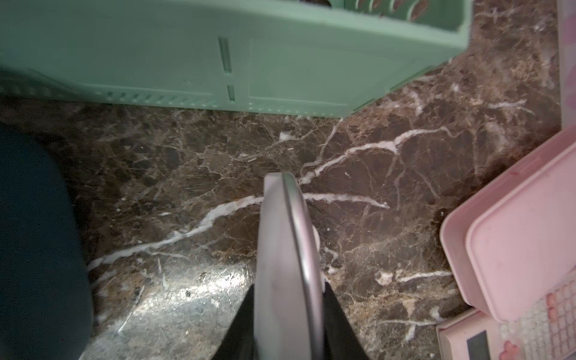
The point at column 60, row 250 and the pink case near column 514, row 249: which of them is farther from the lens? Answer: The pink case near column 514, row 249.
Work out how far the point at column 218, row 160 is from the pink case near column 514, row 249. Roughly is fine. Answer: 24cm.
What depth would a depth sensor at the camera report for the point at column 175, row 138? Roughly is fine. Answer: 13cm.
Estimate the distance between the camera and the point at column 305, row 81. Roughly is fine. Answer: 9cm.
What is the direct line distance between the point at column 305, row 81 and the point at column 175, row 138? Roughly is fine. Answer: 9cm.
